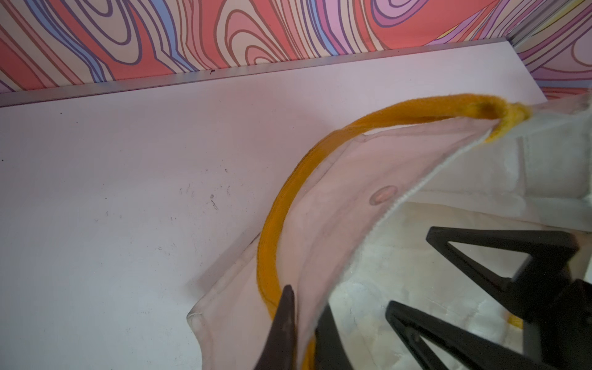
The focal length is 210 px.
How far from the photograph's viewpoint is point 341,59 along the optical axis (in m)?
0.45

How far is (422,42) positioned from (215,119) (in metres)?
0.54

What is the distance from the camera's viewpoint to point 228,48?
1.247ft

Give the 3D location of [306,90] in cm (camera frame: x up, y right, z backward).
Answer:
(16.7, 1.8, -40.4)

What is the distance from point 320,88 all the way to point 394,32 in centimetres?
23.1

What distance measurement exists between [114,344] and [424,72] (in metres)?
0.70

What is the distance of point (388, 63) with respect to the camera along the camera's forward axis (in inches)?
18.20

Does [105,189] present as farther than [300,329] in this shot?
Yes

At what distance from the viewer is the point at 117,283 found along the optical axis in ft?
0.87

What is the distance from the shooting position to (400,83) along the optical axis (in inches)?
17.68

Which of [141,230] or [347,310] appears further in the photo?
[141,230]

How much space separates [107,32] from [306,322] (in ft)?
1.44

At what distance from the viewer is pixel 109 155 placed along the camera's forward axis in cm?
31.1

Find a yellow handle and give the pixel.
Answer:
(279, 224)

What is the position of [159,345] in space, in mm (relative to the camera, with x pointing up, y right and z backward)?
(-189, -169, -254)

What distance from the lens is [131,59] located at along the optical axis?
343mm

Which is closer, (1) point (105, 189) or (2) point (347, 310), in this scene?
(2) point (347, 310)

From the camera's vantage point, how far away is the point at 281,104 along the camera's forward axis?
385mm
